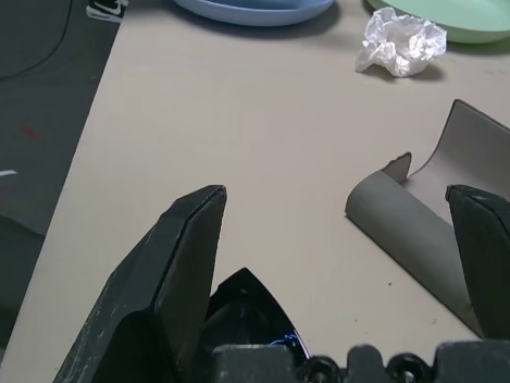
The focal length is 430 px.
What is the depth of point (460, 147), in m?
0.267
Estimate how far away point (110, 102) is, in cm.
28.8
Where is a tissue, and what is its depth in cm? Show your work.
Position in the image: (400, 44)
Edge pixels: (364, 36), (434, 58)
Apparent size = sqrt((434 - 364)^2 + (58 - 36)^2) = 73 px
True size ≈ 6.2 cm
Depth = focal length * true size / apparent size = 430 * 6.2 / 73 = 36.5 cm
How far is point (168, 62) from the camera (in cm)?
33.7
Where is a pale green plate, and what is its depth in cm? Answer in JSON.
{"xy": [473, 9], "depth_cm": 51.8}
